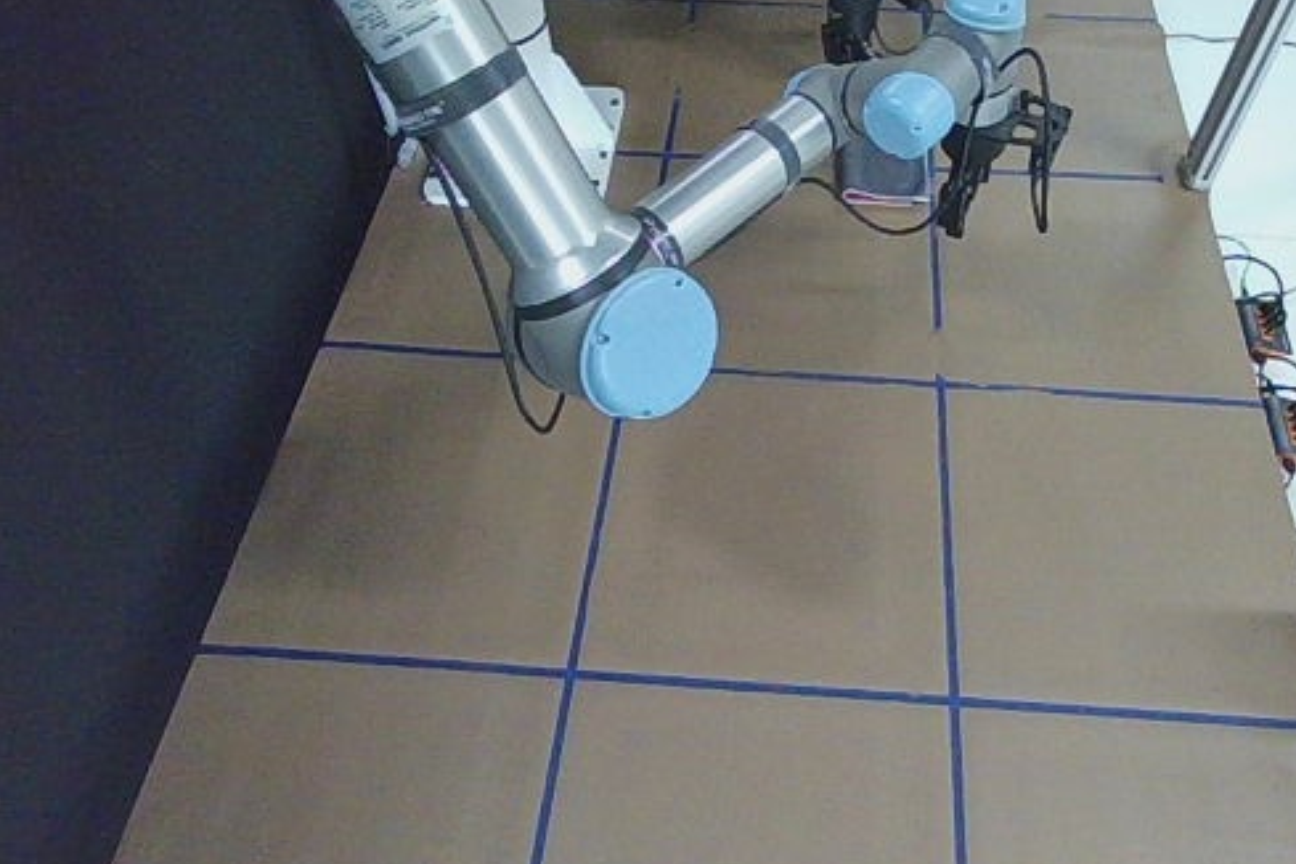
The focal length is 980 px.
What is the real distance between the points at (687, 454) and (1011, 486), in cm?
38.6
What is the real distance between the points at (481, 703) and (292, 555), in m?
0.29
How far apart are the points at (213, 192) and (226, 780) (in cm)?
64.8
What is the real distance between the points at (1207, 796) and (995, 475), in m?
0.40
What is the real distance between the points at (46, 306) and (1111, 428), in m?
1.13
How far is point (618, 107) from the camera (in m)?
1.53
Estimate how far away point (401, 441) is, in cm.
118.8
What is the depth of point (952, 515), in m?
1.13
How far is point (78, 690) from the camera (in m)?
0.99
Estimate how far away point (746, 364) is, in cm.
125.6
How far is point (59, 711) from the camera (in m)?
0.97
